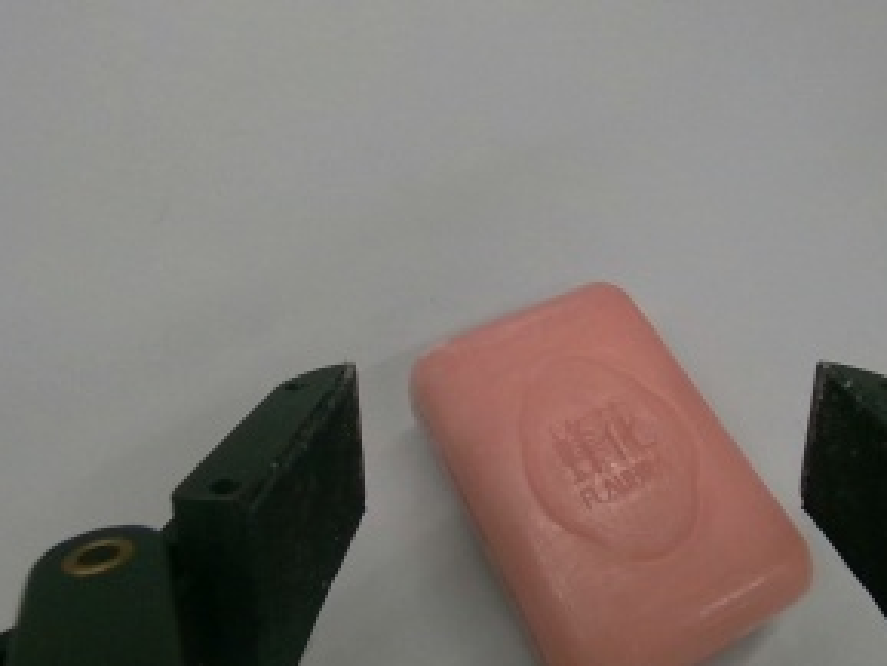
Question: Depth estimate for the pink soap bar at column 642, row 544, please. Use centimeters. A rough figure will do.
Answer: 12 cm.

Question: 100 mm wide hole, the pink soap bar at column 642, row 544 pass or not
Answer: Yes.

